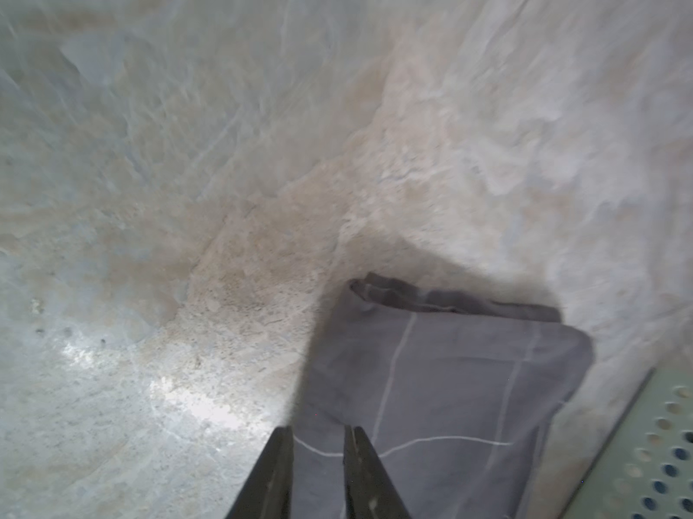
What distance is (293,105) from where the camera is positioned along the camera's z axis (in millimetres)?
108

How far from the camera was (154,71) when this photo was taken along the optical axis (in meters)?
0.09

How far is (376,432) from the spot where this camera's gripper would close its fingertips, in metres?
0.07

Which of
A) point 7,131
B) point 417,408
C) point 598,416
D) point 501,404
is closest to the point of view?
point 7,131

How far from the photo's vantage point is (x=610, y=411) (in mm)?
262

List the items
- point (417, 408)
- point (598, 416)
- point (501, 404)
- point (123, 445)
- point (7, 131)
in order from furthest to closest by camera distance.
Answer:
point (598, 416) > point (501, 404) > point (417, 408) > point (123, 445) > point (7, 131)

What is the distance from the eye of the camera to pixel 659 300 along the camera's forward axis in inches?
9.91

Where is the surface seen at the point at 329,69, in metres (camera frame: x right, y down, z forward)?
(-0.007, -0.067, 0.111)

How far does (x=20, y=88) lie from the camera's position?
0.08 meters

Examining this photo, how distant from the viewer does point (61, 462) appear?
0.328 ft

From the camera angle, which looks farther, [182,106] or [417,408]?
[417,408]

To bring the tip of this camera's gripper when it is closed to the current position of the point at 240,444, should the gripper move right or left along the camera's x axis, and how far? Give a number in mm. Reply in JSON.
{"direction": "left", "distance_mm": 42}

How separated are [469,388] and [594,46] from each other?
183mm

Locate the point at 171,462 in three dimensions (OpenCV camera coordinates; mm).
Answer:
(-75, 81, 117)

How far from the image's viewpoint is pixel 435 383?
0.16m

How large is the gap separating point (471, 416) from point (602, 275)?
0.428 ft

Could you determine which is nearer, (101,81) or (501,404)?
(101,81)

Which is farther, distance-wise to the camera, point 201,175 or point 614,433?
point 614,433

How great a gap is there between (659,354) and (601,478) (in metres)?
0.11

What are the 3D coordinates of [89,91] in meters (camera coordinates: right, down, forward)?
(-0.078, -0.048, 0.083)

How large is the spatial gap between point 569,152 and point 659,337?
0.21 meters

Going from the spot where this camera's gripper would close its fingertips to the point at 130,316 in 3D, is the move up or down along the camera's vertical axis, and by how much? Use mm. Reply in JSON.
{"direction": "up", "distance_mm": 33}

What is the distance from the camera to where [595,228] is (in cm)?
19.7

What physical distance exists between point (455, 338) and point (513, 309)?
0.141ft

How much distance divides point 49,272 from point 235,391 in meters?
0.08

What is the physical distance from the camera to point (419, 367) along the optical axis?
155 mm

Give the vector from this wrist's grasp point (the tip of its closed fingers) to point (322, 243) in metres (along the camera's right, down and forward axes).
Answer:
(-0.004, -0.058, 0.031)
